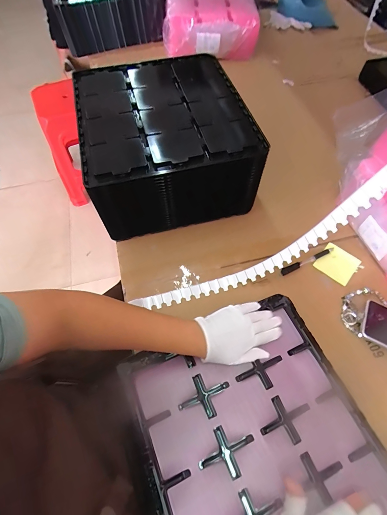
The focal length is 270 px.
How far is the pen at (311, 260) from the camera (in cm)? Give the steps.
Edges: (280, 272), (331, 250)
Actual size across the view ≈ 12.1 cm
Apparent size = √((331 - 280)² + (272 - 250)²) = 56 px
Depth = focal length · actual size / apparent size = 270 · 12.1 / 56 = 58.3 cm
